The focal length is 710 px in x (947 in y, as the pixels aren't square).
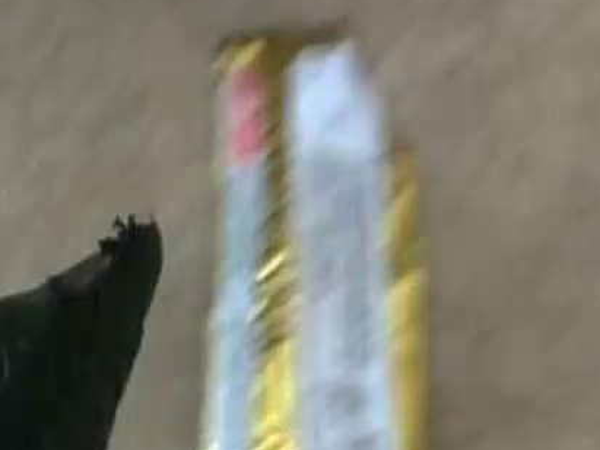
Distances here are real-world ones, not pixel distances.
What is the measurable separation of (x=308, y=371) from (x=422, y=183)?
0.241ft

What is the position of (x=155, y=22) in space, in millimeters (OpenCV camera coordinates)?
(-55, -59, 290)

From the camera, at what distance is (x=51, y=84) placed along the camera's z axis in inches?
11.15

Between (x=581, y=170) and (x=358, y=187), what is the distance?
8.8 centimetres

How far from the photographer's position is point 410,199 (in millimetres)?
259

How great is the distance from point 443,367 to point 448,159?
0.061 m

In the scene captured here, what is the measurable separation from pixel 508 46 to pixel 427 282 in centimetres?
8.5

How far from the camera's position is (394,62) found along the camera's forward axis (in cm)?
27.9

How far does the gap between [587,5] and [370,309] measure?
0.140 metres

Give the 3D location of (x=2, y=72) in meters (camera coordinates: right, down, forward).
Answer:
(-0.111, -0.043, 0.286)

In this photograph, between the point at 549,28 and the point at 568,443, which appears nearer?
the point at 568,443

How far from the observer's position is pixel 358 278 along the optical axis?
0.778 feet

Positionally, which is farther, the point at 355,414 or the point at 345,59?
the point at 345,59

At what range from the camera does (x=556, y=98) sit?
27.1cm

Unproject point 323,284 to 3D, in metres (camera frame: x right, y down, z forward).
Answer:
(0.009, 0.015, 0.237)

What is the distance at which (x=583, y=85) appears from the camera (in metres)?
0.272

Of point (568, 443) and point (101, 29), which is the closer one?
point (568, 443)

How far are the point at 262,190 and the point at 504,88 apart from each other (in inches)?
3.96

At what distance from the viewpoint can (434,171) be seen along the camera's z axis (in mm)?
264

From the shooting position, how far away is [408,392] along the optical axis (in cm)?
23.1

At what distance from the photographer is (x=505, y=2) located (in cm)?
28.6
